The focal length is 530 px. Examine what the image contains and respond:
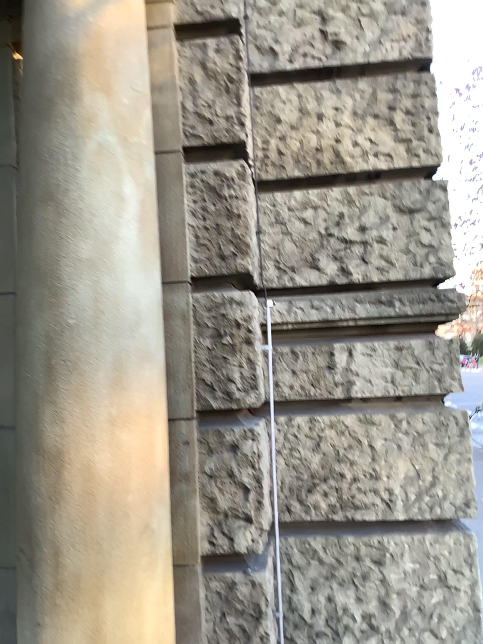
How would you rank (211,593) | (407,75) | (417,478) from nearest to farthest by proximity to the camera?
1. (211,593)
2. (417,478)
3. (407,75)

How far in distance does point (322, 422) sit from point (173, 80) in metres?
1.53

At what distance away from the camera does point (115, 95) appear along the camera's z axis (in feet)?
4.91

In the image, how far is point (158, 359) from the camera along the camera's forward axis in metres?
1.48

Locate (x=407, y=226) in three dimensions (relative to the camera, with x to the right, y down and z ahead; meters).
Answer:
(0.74, -0.39, 2.38)

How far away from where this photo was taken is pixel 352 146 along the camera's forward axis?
2.43 m

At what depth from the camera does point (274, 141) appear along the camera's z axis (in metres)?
2.46

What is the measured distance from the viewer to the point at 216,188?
6.75 feet

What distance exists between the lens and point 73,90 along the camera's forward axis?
57.3 inches

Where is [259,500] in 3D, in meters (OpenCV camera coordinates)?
(0.07, 0.67, 1.93)

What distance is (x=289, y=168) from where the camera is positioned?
2.46 meters

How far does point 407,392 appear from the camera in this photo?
2.30m

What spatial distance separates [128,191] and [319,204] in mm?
1166

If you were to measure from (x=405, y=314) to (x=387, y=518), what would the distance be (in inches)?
34.1

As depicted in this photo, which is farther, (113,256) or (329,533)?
(329,533)

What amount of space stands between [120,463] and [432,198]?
1779 millimetres

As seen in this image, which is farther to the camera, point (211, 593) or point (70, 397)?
point (211, 593)

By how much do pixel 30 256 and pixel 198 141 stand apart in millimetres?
930

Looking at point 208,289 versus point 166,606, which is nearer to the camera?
point 166,606

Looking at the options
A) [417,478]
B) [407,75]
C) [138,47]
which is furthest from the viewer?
[407,75]

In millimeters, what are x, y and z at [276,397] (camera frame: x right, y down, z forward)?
(160, 364, 2357)

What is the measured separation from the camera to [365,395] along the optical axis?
2332mm

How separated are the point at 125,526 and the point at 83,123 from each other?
106cm
